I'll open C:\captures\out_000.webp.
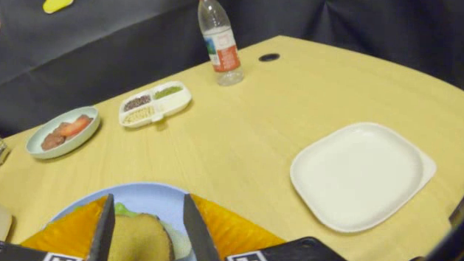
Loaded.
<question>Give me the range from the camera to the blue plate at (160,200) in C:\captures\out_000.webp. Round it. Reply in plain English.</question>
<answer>I'd say 25cm.</answer>
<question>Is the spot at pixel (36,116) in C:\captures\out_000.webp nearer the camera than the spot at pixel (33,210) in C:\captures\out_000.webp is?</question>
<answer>No.</answer>
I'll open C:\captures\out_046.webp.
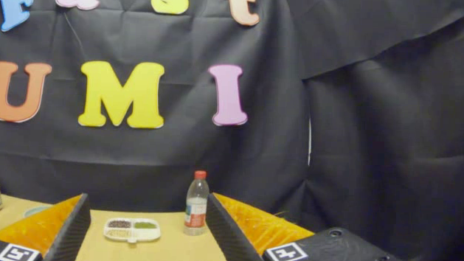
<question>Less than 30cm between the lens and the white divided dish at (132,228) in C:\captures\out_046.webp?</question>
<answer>No.</answer>
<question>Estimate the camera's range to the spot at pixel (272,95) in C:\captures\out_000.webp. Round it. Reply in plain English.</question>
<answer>The spot at pixel (272,95) in C:\captures\out_000.webp sits about 45cm away.</answer>
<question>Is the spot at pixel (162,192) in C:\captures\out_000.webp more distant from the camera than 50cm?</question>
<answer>No.</answer>
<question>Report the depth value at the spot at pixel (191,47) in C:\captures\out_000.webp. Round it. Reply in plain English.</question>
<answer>I'd estimate 78cm.</answer>
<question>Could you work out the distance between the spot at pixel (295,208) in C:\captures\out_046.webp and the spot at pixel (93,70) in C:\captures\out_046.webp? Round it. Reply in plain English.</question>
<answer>They're about 123cm apart.</answer>
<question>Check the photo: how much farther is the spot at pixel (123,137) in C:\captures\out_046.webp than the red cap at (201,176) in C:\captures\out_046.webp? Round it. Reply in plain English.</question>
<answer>23cm farther.</answer>
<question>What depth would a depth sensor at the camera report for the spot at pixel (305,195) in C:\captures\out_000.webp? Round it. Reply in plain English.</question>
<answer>I'd say 24cm.</answer>
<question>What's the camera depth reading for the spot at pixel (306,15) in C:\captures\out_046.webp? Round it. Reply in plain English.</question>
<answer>The spot at pixel (306,15) in C:\captures\out_046.webp sits about 104cm away.</answer>
